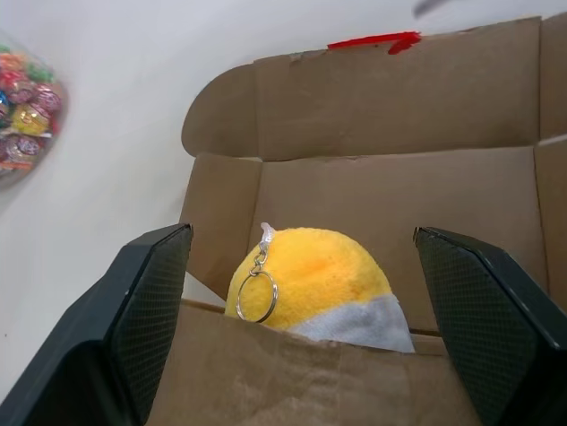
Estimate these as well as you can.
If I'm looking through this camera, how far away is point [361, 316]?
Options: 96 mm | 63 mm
96 mm
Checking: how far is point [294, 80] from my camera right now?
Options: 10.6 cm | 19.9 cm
19.9 cm
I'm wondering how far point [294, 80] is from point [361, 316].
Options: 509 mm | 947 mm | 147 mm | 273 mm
147 mm
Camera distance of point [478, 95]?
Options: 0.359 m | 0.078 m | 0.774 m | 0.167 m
0.167 m
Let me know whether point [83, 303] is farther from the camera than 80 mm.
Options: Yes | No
No
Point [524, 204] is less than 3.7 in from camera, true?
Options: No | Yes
No
